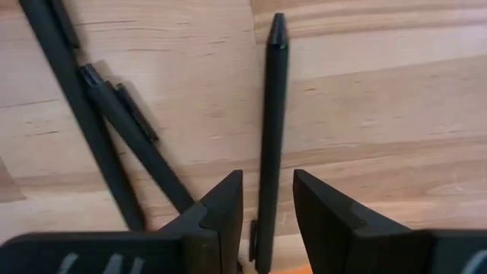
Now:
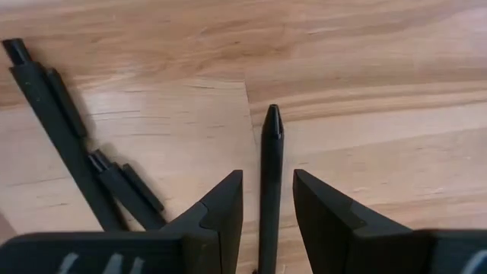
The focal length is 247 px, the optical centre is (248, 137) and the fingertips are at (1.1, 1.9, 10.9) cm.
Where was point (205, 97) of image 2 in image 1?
[205, 6]
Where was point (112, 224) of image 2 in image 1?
[104, 154]
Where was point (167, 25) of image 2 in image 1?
out of view
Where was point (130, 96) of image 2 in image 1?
[125, 2]
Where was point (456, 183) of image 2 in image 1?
[472, 120]
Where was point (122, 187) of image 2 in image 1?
[115, 110]
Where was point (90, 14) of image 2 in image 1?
out of view
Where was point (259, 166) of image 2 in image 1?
[262, 92]
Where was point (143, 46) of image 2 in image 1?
out of view
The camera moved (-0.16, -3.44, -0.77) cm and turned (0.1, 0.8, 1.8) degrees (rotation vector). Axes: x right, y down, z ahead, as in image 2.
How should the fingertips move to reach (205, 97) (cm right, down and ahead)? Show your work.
Same point in image 1: (205, 6)
Lens distortion: small
Without the rotation = (205, 6) rotated by (-0.1, -0.8, -1.8) degrees = (197, 8)
Parallax in y = 8 − 97 = -89 px
Pixels from centre = 8 − 137 = -129 px
Depth = (focal length × move down − pixels from centre × move ahead) ÷ parallax = (247 × (-3.44) − (-129) × (-0.77)) ÷ (-89) = (-849.68 − 99.33) ÷ (-89) = -949.01 ÷ (-89) = 10.7 cm
Right of the camera = (x − centre x) × depth ÷ focal length = (205 − 248) × 10.7 ÷ 247 = -1.9 cm
Down from the camera = (y − centre y) × depth ÷ focal length = (97 − 137) × 10.7 ÷ 247 = -1.7 cm
From the fingertips = (right, down, depth) − fingertips = (-1.9, -1.7, 10.7) − (1.1, 1.9, 10.9) = (-3.0, -3.6, -0.2) cm
Between the fingers? no
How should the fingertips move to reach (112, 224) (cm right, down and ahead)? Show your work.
Same point in image 1: (104, 154)
Lens distortion: small
Without the rotation = (104, 154) rotated by (-0.1, -0.8, -1.8) degrees = (100, 159)
Parallax in y = 159 − 224 = -65 px
Pixels from centre = 159 − 137 = 22 px
Depth = (focal length × move down − pixels from centre × move ahead) ÷ parallax = (247 × (-3.44) − 22 × (-0.77)) ÷ (-65) = (-849.68 − (-16.94)) ÷ (-65) = -832.74 ÷ (-65) = 12.8 cm
Right of the camera = (x − centre x) × depth ÷ focal length = (112 − 248) × 12.8 ÷ 247 = -7.0 cm
Down from the camera = (y − centre y) × depth ÷ focal length = (224 − 137) × 12.8 ÷ 247 = 4.5 cm
From the fingertips = (right, down, depth) − fingertips = (-7.0, 4.5, 12.8) − (1.1, 1.9, 10.9) = (-8.1, 2.6, 1.9) cm
Between the fingers? no
